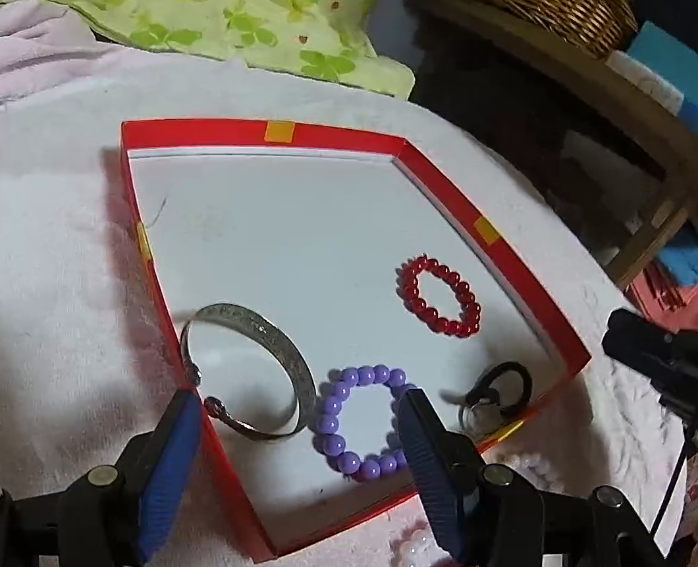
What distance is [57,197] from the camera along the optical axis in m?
0.198

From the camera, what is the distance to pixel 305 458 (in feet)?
0.513

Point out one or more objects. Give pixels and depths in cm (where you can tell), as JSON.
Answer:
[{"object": "red tray", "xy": [494, 236], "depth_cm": 32.9}, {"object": "purple bracelet", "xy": [363, 421]}]

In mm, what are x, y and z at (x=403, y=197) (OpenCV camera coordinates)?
(49, -76, 352)

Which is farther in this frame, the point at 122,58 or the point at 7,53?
the point at 122,58

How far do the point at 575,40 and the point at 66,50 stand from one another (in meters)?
0.828

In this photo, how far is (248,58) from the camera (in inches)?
20.17

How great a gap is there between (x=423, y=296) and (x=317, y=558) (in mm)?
171

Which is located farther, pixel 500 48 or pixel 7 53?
pixel 500 48

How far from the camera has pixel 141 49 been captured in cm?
43.8

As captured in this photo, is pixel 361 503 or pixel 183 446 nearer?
pixel 183 446

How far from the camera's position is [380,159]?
38.6 centimetres

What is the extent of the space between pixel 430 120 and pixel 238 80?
0.342m

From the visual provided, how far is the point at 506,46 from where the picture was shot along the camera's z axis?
637 mm

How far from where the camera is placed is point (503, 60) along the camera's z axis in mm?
961

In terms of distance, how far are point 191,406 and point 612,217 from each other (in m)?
0.909

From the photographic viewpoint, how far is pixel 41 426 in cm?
12.0

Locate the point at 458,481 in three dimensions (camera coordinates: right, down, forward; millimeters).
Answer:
(24, 41, 76)
